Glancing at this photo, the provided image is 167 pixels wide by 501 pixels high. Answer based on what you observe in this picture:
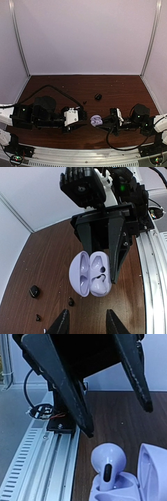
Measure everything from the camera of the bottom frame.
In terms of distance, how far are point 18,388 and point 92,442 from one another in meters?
0.405

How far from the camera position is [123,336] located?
0.113 metres

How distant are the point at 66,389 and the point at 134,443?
35.5 cm

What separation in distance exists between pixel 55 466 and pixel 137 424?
231 millimetres

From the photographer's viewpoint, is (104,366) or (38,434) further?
(38,434)

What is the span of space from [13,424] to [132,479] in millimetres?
478

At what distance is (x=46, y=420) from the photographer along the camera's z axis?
20.93 inches

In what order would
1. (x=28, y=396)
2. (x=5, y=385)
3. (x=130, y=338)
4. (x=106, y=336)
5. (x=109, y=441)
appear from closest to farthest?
(x=130, y=338) → (x=106, y=336) → (x=109, y=441) → (x=28, y=396) → (x=5, y=385)

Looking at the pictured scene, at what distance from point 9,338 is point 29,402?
26.4cm

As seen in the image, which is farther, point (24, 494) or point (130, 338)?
point (24, 494)

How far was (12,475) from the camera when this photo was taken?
36.9 cm

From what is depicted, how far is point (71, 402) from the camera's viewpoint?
4.61 inches

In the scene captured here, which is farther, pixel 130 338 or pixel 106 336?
pixel 106 336

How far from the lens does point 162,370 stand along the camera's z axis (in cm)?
68.8

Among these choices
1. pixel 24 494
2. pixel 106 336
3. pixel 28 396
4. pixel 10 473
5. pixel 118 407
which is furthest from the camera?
pixel 28 396

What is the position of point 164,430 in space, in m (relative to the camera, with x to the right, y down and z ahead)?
(0.196, 0.033, 0.478)

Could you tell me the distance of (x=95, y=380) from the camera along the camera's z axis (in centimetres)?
71.6

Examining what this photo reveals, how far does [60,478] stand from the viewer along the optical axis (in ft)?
1.189

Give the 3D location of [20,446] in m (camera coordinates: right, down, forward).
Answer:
(-0.139, 0.065, 0.442)

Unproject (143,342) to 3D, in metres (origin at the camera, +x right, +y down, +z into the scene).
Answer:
(0.199, -0.250, 0.648)

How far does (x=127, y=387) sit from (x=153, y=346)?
17.0 centimetres

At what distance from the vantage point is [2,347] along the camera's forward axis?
2.260 feet

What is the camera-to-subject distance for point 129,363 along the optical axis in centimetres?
11.0
